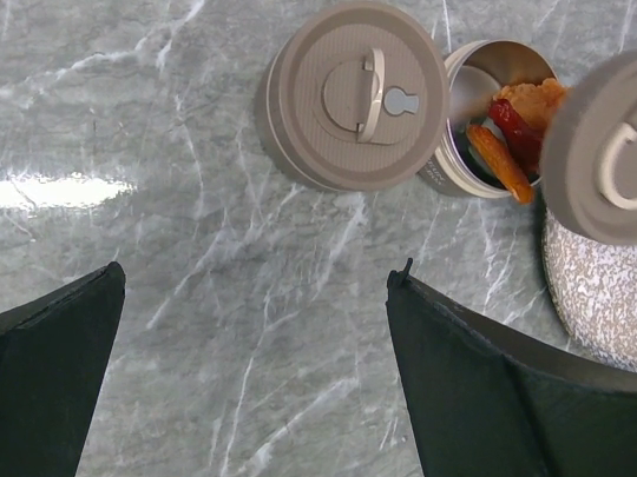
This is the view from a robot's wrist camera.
The food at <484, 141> and the speckled plate at <599, 283> differ in distance from the gripper's fingertips, and the closer object is the food.
With the handle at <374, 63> and the lid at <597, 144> compared, the object at the greater distance from the fingertips is the lid.
